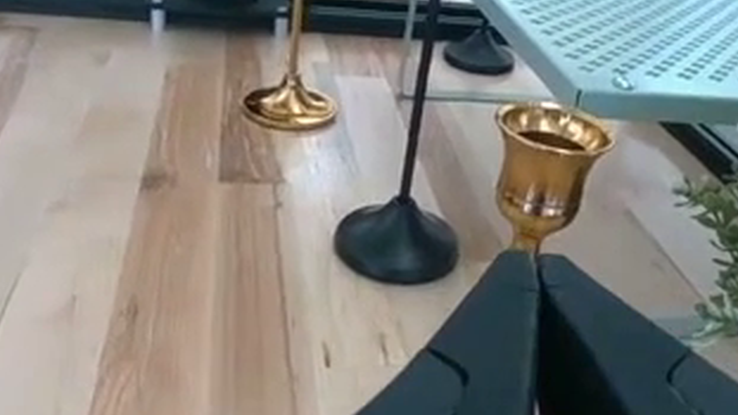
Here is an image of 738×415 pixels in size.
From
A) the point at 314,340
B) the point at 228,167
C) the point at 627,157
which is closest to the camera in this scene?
the point at 314,340

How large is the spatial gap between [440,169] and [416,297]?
14.4cm

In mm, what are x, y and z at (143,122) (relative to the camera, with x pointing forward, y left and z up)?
(534, 149, 58)

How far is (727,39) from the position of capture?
38.4 cm

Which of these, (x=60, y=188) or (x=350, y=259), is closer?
(x=350, y=259)

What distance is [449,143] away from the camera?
556 mm

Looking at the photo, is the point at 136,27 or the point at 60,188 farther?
the point at 136,27

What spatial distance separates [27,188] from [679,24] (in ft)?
1.217

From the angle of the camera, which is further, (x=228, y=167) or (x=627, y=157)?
(x=627, y=157)

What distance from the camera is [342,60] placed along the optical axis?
2.216ft

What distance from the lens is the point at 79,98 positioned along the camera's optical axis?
552mm

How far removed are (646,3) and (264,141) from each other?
26.4 centimetres

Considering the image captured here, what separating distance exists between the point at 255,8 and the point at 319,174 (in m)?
0.275

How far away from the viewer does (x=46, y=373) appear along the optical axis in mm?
330

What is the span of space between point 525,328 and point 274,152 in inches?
17.44

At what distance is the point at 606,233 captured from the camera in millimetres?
467

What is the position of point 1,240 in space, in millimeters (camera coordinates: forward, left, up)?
(405, 180, -15)

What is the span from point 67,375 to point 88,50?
0.373m

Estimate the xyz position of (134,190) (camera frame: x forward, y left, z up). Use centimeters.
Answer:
(45.6, 13.2, 1.0)

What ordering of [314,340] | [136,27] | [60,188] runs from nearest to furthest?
[314,340]
[60,188]
[136,27]

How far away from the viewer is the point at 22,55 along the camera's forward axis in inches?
23.93

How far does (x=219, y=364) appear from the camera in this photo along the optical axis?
0.343m

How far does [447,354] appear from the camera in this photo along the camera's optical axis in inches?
2.88
